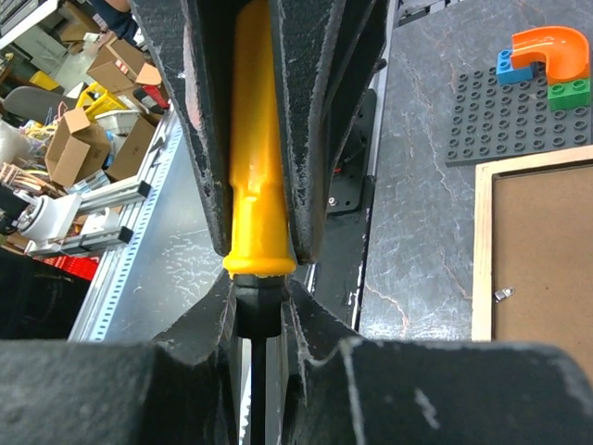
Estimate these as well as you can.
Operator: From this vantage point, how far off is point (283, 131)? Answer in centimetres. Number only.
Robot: 9.3
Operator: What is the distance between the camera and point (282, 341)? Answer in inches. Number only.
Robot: 3.6
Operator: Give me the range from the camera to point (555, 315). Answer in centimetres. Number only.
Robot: 33.1
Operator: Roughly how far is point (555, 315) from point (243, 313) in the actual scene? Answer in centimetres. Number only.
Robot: 32.0
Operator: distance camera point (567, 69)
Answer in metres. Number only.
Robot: 0.396
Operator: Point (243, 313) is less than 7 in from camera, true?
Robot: Yes
